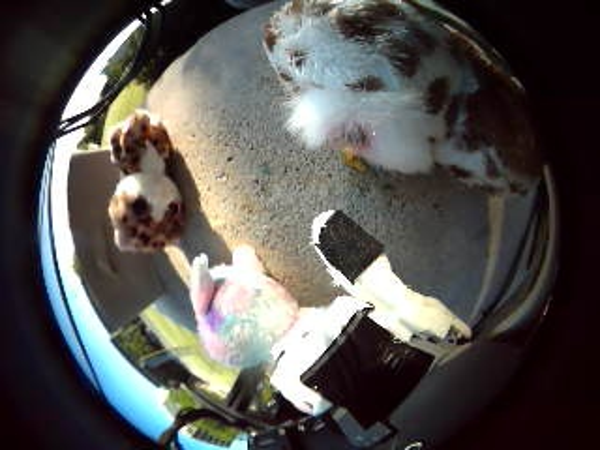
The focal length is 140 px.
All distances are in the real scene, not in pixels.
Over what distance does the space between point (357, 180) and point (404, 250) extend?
0.210 feet

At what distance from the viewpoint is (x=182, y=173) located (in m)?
0.120

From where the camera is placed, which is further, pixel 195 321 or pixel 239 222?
pixel 195 321

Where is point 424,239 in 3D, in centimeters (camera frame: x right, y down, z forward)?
(9.5, 1.3, 8.5)

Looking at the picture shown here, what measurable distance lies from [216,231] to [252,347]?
0.343ft

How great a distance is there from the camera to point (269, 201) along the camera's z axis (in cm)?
10.5

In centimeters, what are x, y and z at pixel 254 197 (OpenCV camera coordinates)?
(-3.5, -1.8, 10.7)

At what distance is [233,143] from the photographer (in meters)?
0.099

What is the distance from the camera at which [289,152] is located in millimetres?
92

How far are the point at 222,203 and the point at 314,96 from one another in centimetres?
11.1

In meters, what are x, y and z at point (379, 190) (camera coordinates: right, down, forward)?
(0.053, -0.021, 0.085)

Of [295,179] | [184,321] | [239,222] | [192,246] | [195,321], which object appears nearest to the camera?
[295,179]

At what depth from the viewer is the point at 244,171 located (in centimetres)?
10.3

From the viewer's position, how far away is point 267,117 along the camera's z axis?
0.287ft

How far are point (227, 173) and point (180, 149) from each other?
0.078m

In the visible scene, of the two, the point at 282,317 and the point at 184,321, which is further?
the point at 184,321

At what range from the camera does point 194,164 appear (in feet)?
0.371

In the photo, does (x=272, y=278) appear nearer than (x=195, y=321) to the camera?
Yes

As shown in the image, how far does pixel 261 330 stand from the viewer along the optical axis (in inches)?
2.61

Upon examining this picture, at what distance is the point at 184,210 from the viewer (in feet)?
0.429

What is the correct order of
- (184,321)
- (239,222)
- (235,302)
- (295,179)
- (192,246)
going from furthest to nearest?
(184,321) → (192,246) → (239,222) → (295,179) → (235,302)

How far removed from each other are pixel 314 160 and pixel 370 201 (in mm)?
46
